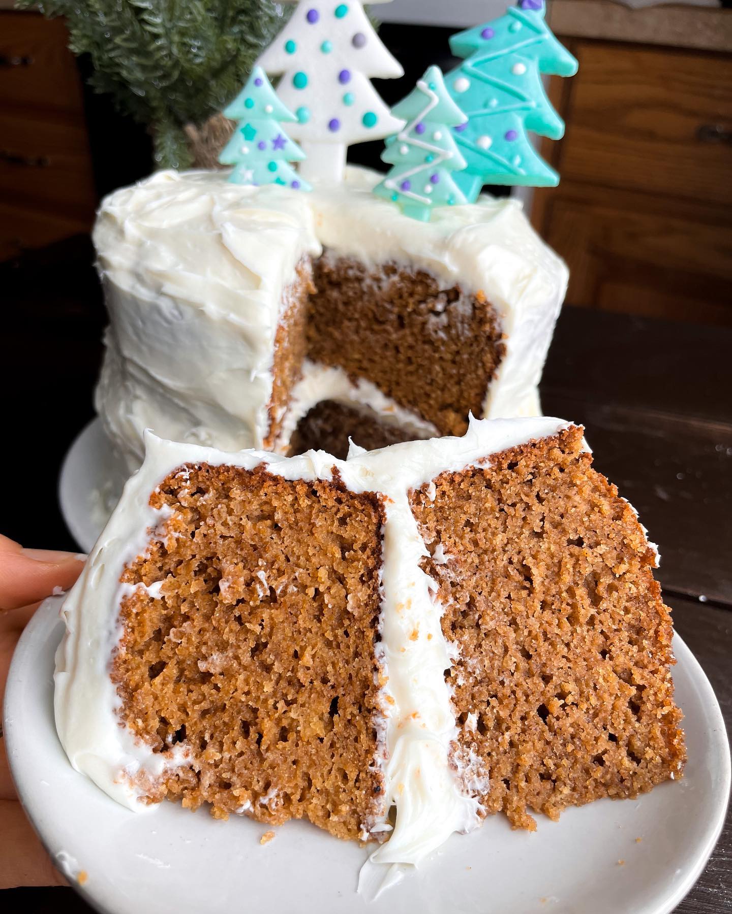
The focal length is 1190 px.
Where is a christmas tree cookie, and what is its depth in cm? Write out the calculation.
Location: (425, 151)
Opposite edges: (416, 219), (434, 67)
Size in pixels = √((434 − 416)² + (219 − 67)²) = 153 px
Real size ≈ 5.1 cm
Distance from the camera = focal length × real size ÷ size in pixels = 1190 × 5.1 ÷ 153 = 39.7 cm
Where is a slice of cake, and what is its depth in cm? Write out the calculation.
Location: (371, 638)
Opposite edges: (60, 647), (669, 633)
Size in pixels = √((669 − 60)² + (647 − 633)²) = 609 px
Real size ≈ 12.9 cm
Distance from the camera = focal length × real size ÷ size in pixels = 1190 × 12.9 ÷ 609 = 25.2 cm
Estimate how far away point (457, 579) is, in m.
0.256
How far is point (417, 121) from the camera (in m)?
0.387
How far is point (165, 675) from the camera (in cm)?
24.9
